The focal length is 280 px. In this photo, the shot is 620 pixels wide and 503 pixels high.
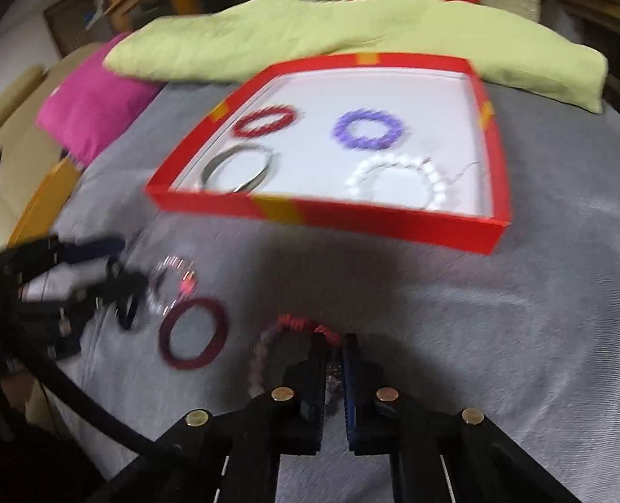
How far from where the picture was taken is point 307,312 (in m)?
0.140

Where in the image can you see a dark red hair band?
(193,334)

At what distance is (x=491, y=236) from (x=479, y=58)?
0.287m

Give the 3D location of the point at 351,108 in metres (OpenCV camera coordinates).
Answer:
(0.038, -0.139, 0.240)

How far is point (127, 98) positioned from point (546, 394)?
731mm

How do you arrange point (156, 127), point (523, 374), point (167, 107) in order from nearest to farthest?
point (523, 374) < point (156, 127) < point (167, 107)

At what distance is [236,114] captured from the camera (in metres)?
0.291

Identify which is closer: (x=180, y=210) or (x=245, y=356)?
(x=245, y=356)

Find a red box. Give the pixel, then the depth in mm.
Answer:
(371,221), 145 mm

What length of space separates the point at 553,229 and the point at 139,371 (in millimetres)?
293

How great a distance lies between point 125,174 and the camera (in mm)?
312

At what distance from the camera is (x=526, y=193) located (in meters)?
0.150

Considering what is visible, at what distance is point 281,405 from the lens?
0.235 ft

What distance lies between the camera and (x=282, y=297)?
149mm

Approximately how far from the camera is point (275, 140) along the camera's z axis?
0.763 feet

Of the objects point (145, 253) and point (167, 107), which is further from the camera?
point (167, 107)

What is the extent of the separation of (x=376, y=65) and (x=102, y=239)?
0.349m

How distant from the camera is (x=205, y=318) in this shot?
0.503 ft

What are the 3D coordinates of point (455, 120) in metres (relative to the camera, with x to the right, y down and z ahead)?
(0.126, -0.119, 0.201)
